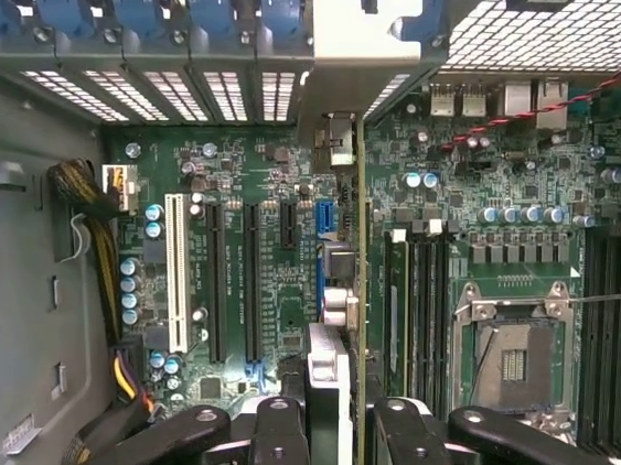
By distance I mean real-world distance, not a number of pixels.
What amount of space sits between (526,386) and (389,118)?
0.18 m

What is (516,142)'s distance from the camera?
10.07 inches

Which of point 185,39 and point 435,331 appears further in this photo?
point 435,331

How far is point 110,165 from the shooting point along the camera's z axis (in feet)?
0.70

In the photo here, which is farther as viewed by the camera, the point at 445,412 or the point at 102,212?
the point at 445,412

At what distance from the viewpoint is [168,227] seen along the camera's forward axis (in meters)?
0.23

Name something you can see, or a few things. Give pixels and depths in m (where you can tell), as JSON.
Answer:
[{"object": "gpu", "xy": [362, 301]}, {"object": "processor socket", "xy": [514, 352], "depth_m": 0.260}]

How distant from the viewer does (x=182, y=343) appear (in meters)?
0.23

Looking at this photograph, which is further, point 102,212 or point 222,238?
point 222,238

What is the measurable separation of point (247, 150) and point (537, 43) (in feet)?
0.48

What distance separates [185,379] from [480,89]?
228 mm

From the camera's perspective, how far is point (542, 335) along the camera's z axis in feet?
0.86

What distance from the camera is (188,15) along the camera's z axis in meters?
0.13

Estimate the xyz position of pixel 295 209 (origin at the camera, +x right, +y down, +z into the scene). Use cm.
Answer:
(-0.9, -1.2, 23.7)

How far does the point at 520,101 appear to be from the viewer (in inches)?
8.89

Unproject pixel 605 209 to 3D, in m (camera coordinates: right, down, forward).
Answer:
(0.175, -0.013, 0.259)

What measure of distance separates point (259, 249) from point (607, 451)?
0.24 metres

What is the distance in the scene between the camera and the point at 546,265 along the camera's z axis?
0.855 feet
